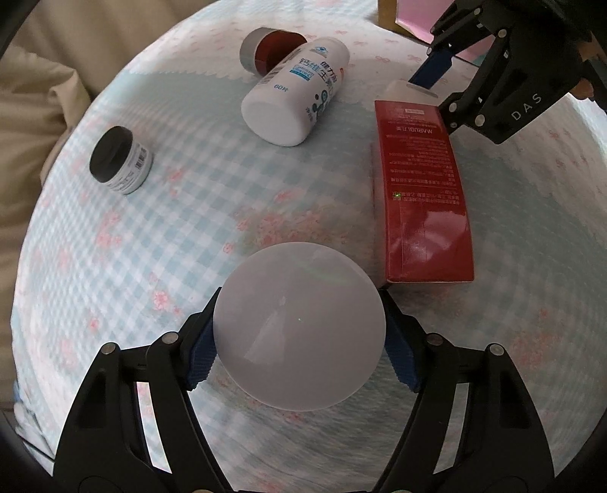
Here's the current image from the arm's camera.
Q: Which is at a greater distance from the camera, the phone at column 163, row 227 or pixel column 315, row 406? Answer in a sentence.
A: I can't see the phone here.
Q: Need depth of the patterned cloth at column 170, row 247 from the camera. Answer in a sentence.
A: The camera is 139 mm from the patterned cloth at column 170, row 247.
Q: Locate the red box and estimate the distance from the camera (millimeters).
A: column 421, row 189, 90 mm
Q: Can the camera see the round white-lidded jar right now?
A: Yes.
